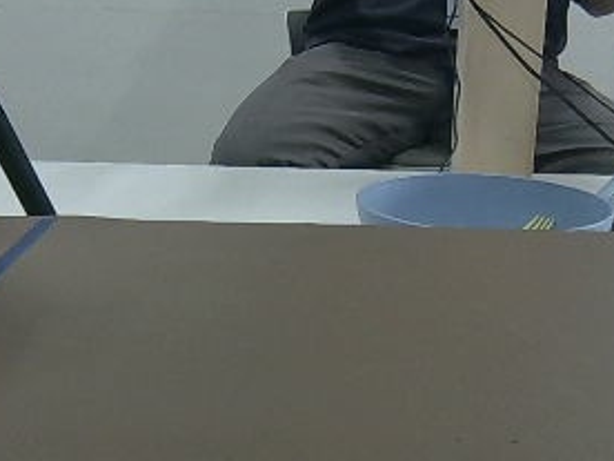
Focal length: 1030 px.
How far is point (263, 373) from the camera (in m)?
0.451
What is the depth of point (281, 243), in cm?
64.1
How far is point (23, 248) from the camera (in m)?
0.616
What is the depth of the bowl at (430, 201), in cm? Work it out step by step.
Physical span ≈ 19.7 cm
Edge pixels: (357, 196), (610, 205)
Apparent span = √((610 − 357)² + (205 − 196)²) = 253 px
Depth = focal length × physical span / apparent span = 1030 × 19.7 / 253 = 80.2 cm
